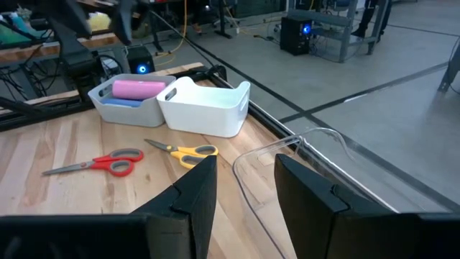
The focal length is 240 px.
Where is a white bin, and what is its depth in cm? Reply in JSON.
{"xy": [203, 110], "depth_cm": 49.6}
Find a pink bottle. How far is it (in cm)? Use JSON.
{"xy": [138, 90], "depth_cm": 61.7}
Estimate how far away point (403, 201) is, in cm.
132.7
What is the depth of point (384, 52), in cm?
322.0
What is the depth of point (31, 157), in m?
0.513
